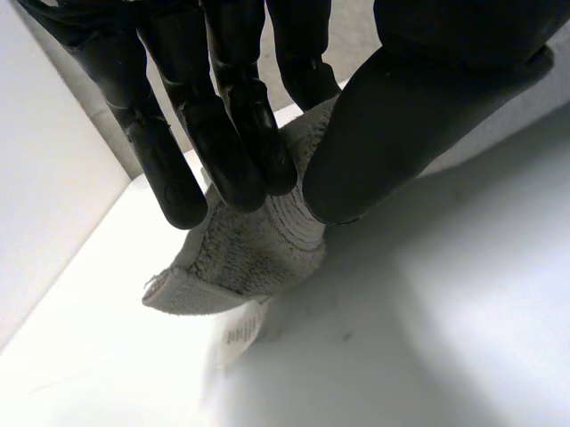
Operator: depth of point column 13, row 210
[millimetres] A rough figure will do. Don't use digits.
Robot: four hundred four millimetres
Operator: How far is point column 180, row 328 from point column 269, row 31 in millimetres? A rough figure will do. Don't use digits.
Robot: five hundred seventy-four millimetres
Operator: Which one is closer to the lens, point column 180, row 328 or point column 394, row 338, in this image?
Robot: point column 394, row 338
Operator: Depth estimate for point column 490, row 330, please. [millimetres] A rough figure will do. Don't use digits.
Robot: one hundred fifty-eight millimetres
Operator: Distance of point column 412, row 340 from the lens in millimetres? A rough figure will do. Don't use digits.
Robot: one hundred sixty-eight millimetres
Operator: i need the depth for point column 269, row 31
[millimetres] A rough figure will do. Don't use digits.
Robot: six hundred thirty-five millimetres
